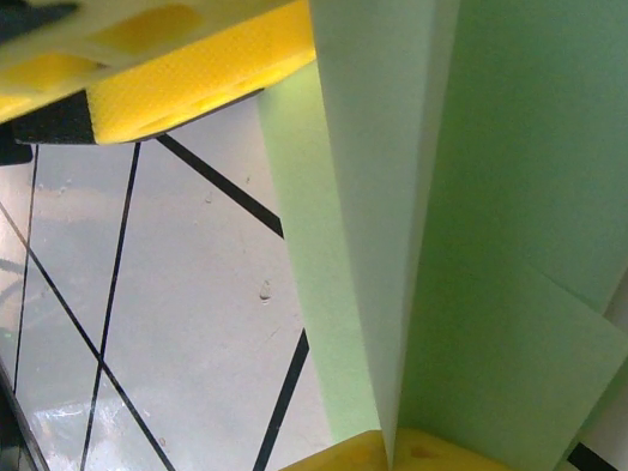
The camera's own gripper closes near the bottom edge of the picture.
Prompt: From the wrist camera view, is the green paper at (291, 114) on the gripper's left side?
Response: yes

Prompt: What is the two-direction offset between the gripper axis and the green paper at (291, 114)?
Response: left by 2.2 centimeters, up by 5.8 centimeters

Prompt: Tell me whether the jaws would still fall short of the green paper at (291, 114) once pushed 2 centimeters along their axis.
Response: yes

